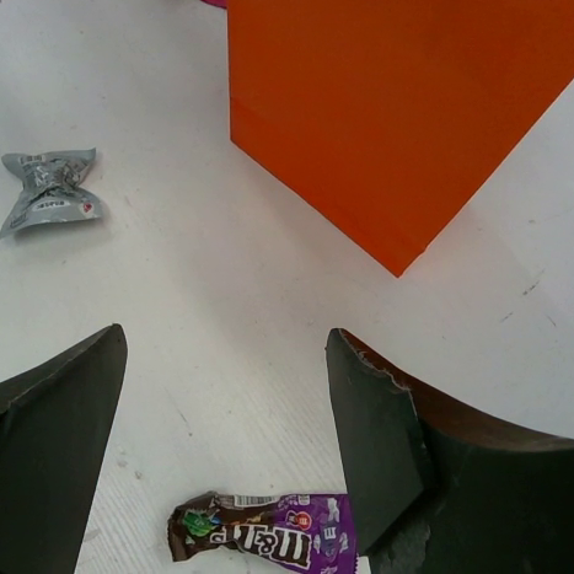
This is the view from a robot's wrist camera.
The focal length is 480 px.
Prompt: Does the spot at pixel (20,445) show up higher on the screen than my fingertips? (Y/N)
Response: N

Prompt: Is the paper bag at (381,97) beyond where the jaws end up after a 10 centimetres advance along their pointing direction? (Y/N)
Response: Y

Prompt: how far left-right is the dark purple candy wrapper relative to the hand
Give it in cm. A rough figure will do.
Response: right: 4

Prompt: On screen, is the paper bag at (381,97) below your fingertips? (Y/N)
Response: N

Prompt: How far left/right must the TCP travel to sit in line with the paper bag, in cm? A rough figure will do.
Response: right: 8

